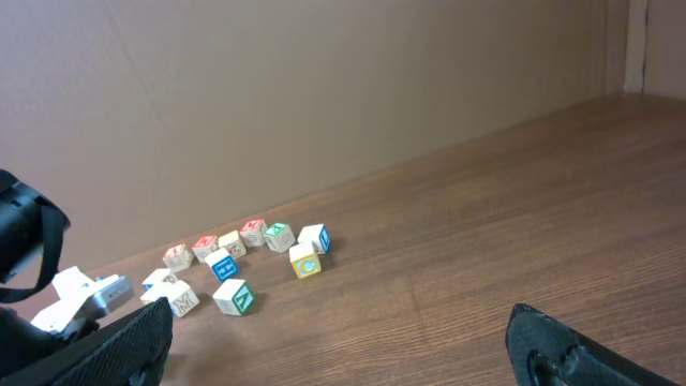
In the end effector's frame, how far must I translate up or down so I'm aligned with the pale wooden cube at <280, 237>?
Move 0.191 meters down.
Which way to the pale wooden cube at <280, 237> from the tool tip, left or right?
My answer: left.
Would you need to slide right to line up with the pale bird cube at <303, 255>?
Nope
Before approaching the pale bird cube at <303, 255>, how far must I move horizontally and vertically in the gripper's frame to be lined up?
Move 0.045 meters left and 0.173 meters down.
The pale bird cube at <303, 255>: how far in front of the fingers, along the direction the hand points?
Still 0.278 meters.
